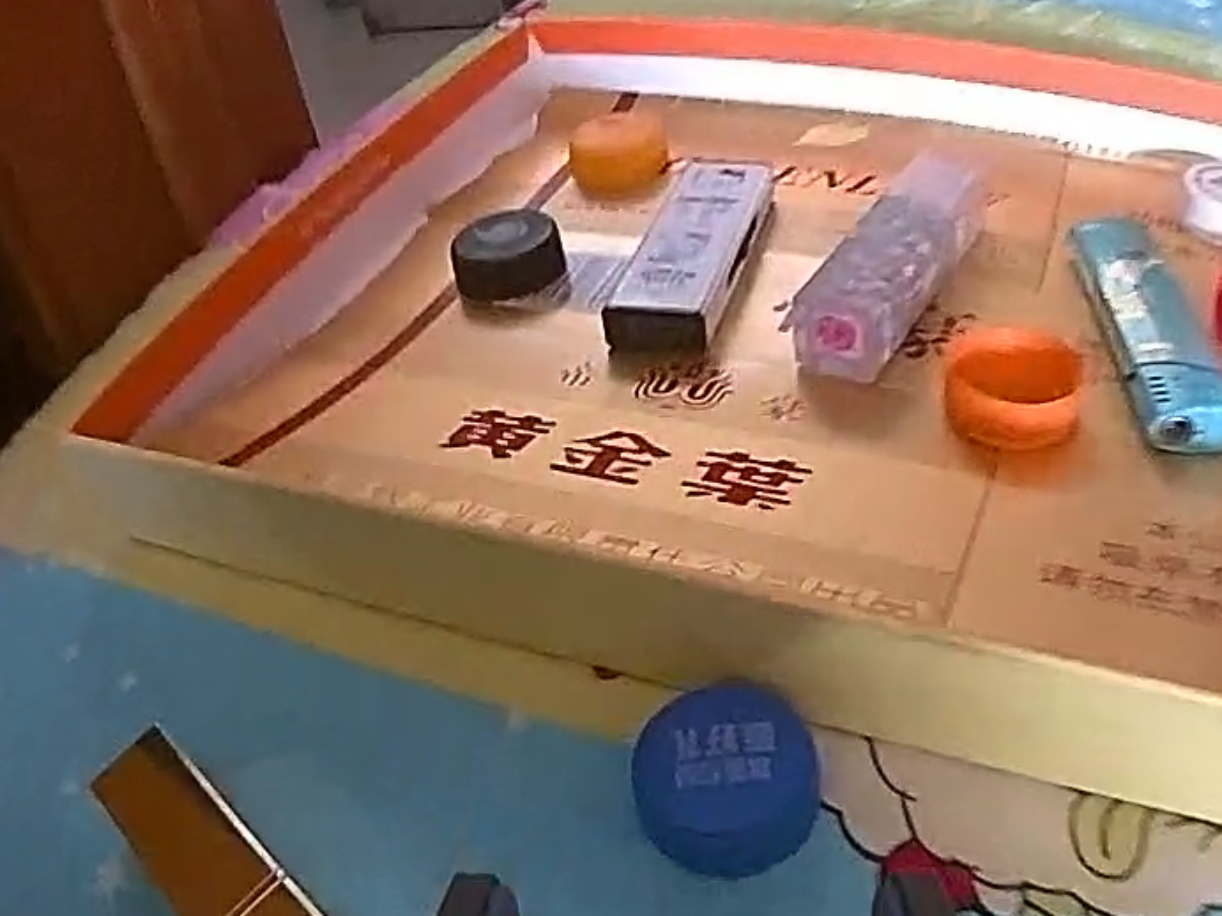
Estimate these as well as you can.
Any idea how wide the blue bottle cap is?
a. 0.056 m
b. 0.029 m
b
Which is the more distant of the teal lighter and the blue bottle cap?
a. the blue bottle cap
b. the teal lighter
b
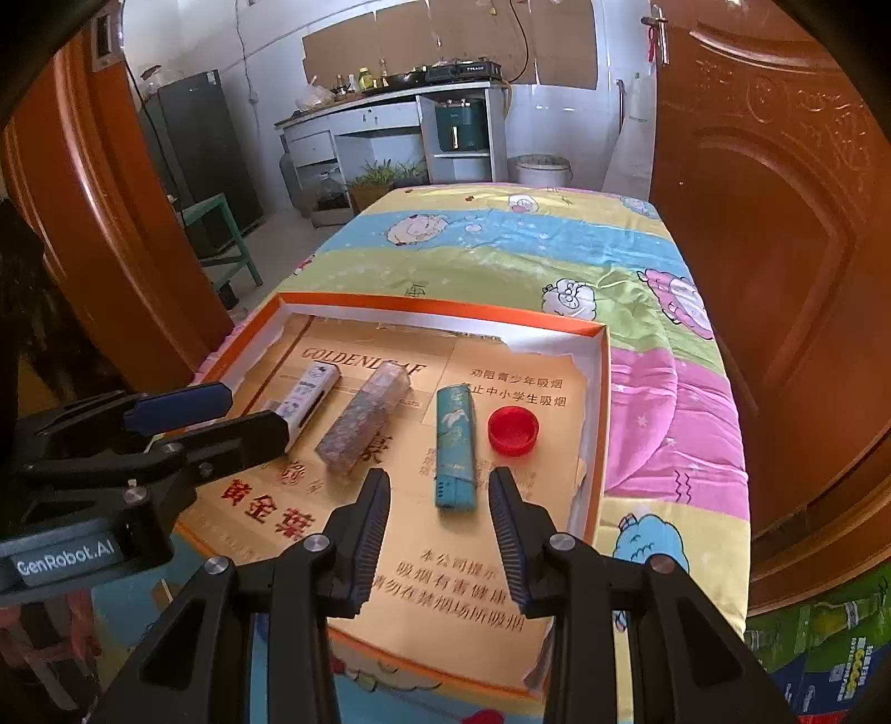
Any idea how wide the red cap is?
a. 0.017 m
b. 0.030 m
b
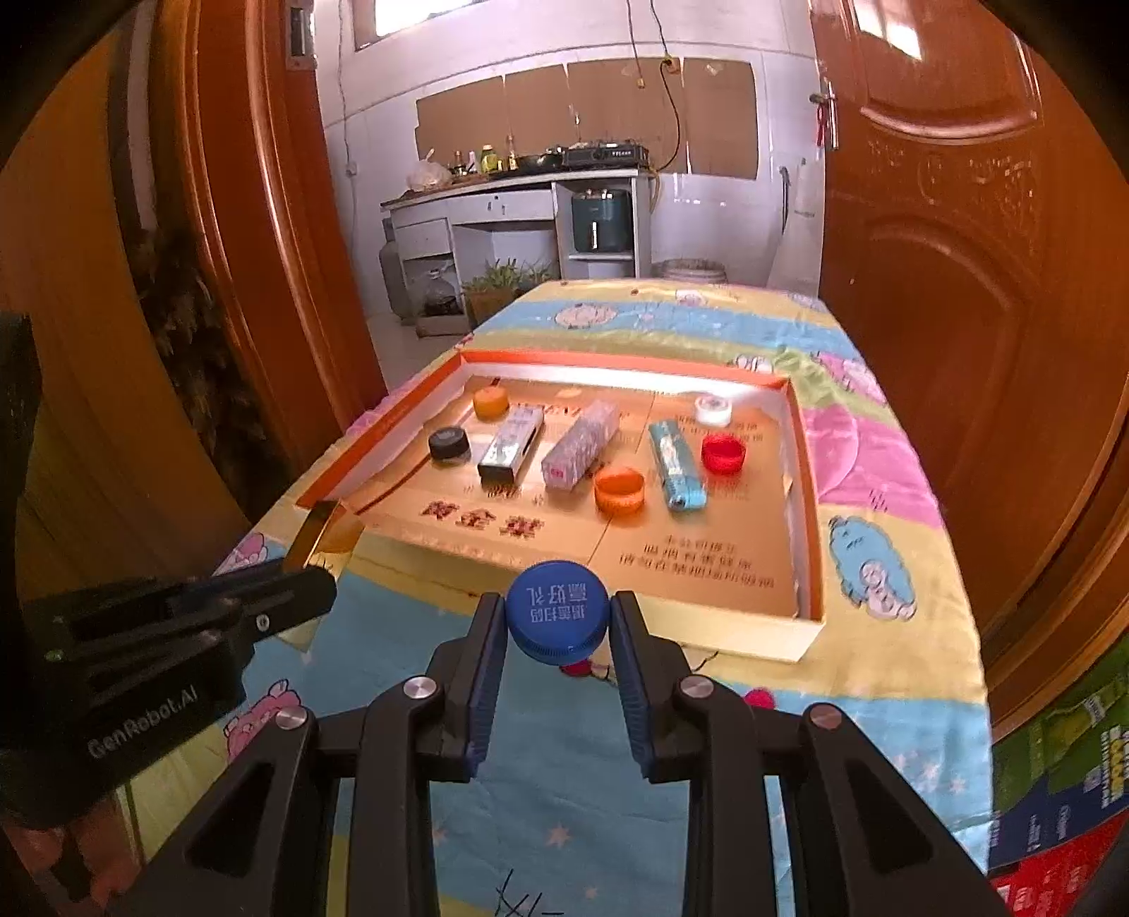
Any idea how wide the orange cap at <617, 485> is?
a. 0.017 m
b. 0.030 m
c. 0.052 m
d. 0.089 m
b
